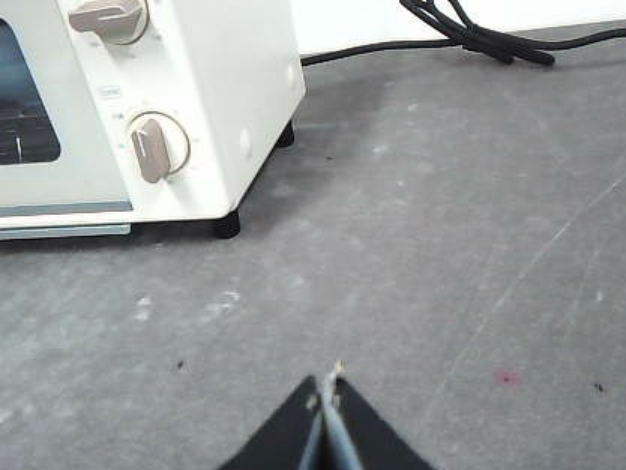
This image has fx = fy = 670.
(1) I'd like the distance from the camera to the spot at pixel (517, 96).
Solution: The camera is 566 mm from the spot at pixel (517, 96).
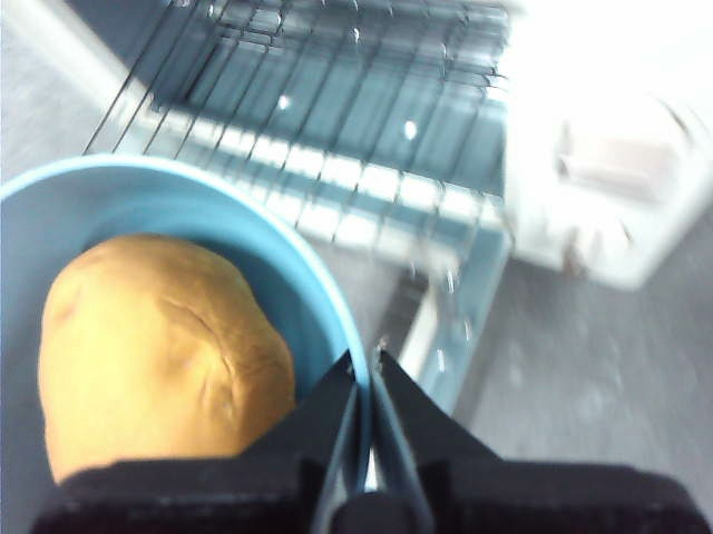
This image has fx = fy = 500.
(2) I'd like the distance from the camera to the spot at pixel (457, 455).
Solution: The camera is 81 mm from the spot at pixel (457, 455).
